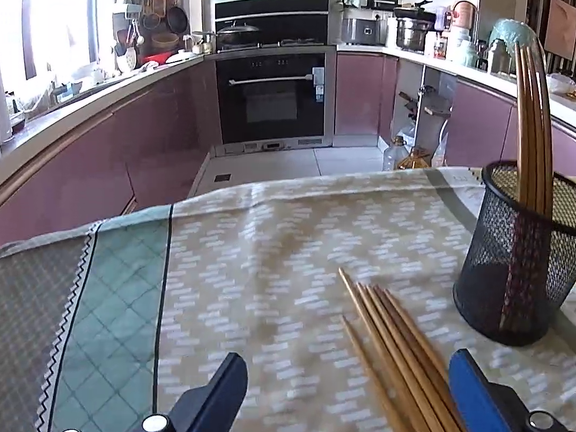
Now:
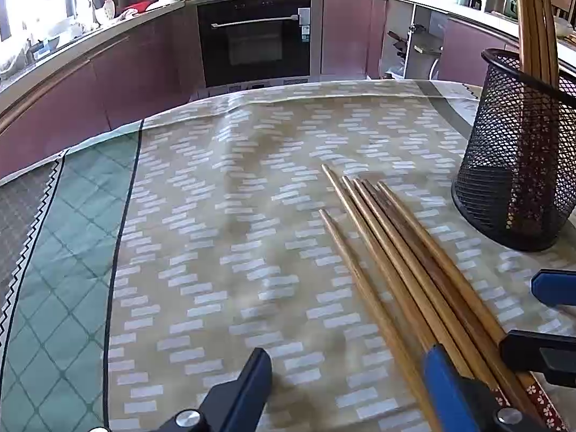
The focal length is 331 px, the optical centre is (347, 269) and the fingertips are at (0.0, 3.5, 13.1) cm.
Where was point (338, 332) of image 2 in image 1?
[352, 425]
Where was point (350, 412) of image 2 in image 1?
out of view
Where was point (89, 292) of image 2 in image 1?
[134, 376]
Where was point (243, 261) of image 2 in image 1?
[273, 361]
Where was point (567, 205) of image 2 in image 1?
[556, 299]
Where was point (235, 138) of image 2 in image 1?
[260, 237]
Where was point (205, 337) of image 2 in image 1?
[243, 425]
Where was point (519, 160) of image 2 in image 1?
[511, 273]
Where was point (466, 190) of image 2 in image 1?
[465, 294]
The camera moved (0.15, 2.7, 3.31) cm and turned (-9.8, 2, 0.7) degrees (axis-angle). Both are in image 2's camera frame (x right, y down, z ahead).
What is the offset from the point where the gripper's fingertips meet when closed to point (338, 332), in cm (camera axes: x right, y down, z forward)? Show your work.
In image 1: (352, 425)
Lens distortion: too large to triangulate
Depth ~ 13.9 cm
Right of the camera = (x - centre x) * depth / focal length = (338 - 347) * 13.9 / 331 = -0.4 cm
Down from the camera = (y - centre y) * depth / focal length = (332 - 269) * 13.9 / 331 = 2.6 cm
Offset = (right, down, depth) - fingertips = (-0.4, 2.6, 13.9) - (0.0, 3.5, 13.1) = (-0.4, -0.9, 0.8) cm
If I closed now, would that point be between the fingertips? maybe
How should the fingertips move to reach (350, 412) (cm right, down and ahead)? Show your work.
In image 1: out of view, so can't triangulate
Depth ~ 11.7 cm
Right of the camera ~ 0.1 cm
Down from the camera ~ 5.5 cm
Offset = (right, down, depth) - fingertips = (0.1, 5.5, 11.7) - (0.0, 3.5, 13.1) = (0.1, 2.0, -1.4) cm
If I closed now, would that point be between the fingertips? maybe
